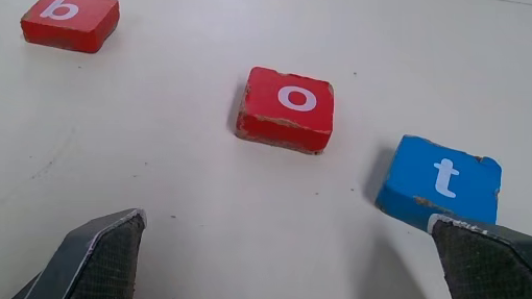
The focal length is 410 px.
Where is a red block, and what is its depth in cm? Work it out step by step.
Position in the image: (68, 20)
Opposite edges: (25, 13), (115, 27)
Apparent size = sqrt((115 - 25)^2 + (27 - 13)^2) = 91 px
Actual size: about 3.5 cm
Distance from the camera = focal length * actual size / apparent size = 410 * 3.5 / 91 = 15.8 cm
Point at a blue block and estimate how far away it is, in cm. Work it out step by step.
Position in the image: (432, 178)
Opposite edges: (388, 174), (496, 205)
Apparent size = sqrt((496 - 388)^2 + (205 - 174)^2) = 112 px
Actual size: about 3.1 cm
Distance from the camera = focal length * actual size / apparent size = 410 * 3.1 / 112 = 11.3 cm
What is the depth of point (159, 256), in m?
0.108
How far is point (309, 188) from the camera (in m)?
0.129
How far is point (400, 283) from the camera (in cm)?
10.9
